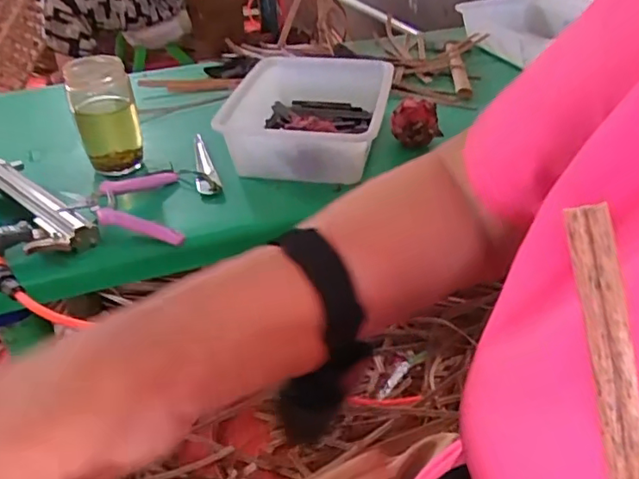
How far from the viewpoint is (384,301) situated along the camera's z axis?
0.305m

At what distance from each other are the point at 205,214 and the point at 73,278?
16.2 centimetres

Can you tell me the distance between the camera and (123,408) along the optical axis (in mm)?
210

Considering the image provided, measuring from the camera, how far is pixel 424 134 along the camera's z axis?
30.82 inches

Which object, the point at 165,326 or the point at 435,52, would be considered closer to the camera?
the point at 165,326

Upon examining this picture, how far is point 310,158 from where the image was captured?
72.0 cm

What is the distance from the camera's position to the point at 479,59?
110.0cm

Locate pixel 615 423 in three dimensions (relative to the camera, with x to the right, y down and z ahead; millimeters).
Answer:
(78, 49, 152)

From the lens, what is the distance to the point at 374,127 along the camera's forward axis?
694 mm

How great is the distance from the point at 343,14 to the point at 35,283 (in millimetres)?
2006

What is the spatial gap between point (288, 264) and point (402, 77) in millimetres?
872

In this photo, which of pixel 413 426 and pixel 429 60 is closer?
pixel 413 426

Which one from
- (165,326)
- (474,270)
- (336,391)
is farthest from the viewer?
(474,270)

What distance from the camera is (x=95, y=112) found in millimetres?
703

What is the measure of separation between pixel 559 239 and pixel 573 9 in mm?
1317

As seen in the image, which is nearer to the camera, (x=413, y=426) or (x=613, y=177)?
(x=613, y=177)

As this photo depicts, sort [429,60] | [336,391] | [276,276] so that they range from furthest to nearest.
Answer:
[429,60]
[336,391]
[276,276]

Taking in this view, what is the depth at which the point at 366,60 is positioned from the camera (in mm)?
957

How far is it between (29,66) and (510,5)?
181.5 cm

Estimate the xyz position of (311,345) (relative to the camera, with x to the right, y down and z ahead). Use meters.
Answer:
(-0.004, 0.052, 0.281)

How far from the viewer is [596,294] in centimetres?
14.8

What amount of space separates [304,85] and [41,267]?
520 mm

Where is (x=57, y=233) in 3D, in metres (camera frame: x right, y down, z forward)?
(-0.277, -0.006, 0.606)
